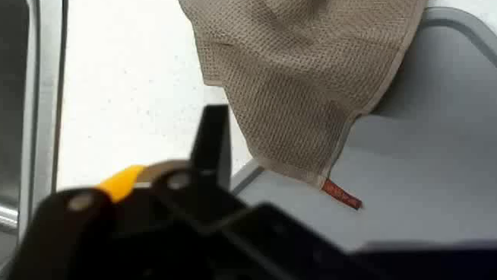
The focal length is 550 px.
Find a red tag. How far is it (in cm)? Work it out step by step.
Pixel: (333, 190)
Opposite edges: (324, 183), (359, 207)
Apparent size = sqrt((359 - 324)**2 + (207 - 183)**2) = 42 px
Physical size ~ 4.7 cm
Depth = focal length * physical size / apparent size = 550 * 4.7 / 42 = 61.5 cm
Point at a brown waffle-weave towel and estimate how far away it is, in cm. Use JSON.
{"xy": [305, 15], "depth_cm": 53.4}
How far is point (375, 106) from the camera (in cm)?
57.0
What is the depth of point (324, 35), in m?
0.530
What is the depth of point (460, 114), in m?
0.555
